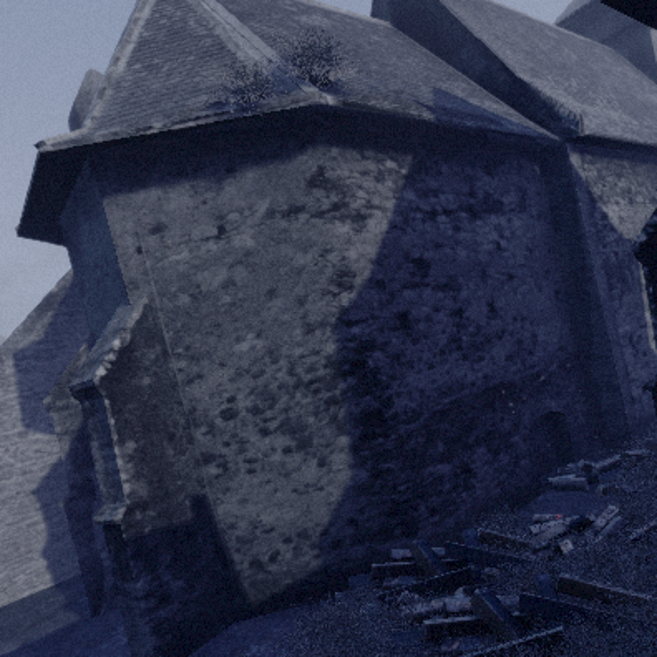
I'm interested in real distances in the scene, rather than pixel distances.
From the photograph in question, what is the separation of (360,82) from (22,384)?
1049 centimetres

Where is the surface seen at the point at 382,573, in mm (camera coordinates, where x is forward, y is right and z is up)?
(7179, 785, -3476)

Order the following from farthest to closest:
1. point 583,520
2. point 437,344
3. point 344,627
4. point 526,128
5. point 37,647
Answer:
1. point 526,128
2. point 37,647
3. point 437,344
4. point 583,520
5. point 344,627

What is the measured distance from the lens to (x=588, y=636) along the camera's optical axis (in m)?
4.37

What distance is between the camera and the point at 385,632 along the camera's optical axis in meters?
5.98

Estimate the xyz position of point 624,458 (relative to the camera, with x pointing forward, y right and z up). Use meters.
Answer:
(9.27, 5.67, -2.49)

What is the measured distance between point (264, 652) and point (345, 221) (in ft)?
20.2

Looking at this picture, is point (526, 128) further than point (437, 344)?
Yes

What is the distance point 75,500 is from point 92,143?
635 cm

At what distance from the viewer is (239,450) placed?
8.19 m

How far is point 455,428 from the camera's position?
28.5 ft

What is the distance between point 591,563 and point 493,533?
142 centimetres

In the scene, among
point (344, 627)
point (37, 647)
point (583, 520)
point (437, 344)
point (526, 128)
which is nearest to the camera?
point (344, 627)

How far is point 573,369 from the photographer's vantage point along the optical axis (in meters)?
11.1

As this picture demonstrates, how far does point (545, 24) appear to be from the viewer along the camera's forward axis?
60.8 feet

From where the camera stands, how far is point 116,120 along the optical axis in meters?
8.69

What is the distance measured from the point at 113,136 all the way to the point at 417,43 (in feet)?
30.3

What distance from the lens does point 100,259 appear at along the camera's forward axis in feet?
30.5

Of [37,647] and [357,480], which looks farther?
[37,647]

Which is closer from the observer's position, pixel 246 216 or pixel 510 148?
pixel 246 216

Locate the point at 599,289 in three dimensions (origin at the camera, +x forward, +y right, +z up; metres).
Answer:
(10.88, 5.89, 0.83)

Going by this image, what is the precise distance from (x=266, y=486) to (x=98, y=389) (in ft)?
8.82

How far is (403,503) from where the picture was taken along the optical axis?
7.82m
